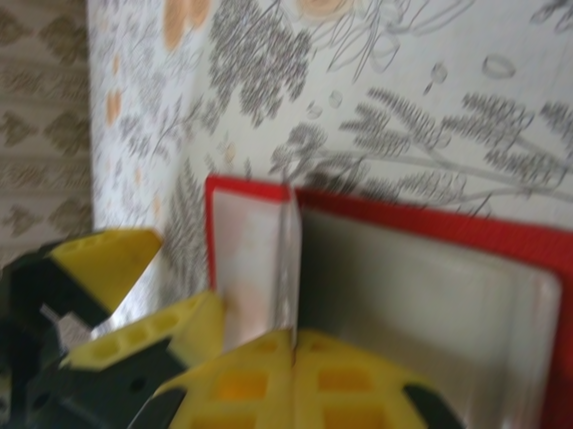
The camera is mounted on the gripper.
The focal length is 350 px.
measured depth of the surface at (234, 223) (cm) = 15.3
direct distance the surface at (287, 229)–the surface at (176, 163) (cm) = 14.3
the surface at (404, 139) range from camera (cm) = 9.0
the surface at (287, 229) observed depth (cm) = 11.1
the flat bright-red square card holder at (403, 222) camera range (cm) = 8.9
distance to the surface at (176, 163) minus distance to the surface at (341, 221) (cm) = 12.3
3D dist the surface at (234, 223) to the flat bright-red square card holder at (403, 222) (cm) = 8.3
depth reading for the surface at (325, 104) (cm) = 11.4
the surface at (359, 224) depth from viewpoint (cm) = 9.9
